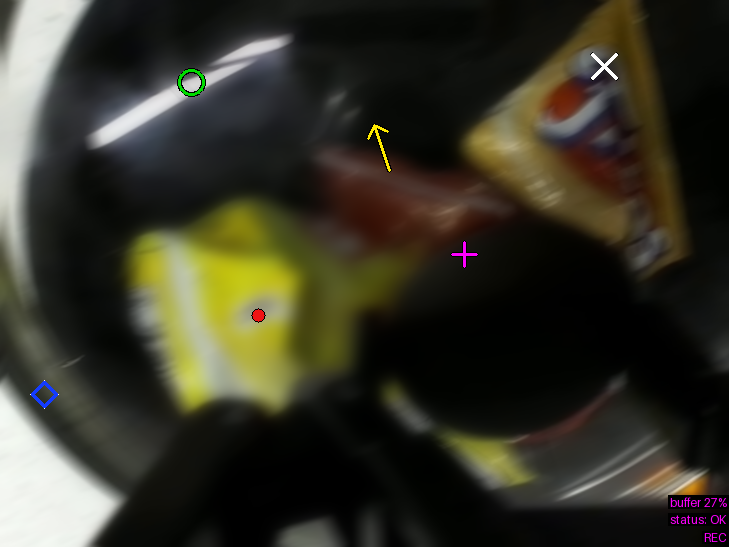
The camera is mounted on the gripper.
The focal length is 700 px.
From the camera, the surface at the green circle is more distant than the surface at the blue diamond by 45mm.
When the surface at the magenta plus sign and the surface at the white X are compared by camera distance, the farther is the surface at the white X.
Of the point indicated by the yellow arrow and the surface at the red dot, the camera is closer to the surface at the red dot.
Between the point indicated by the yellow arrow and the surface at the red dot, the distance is 107mm.
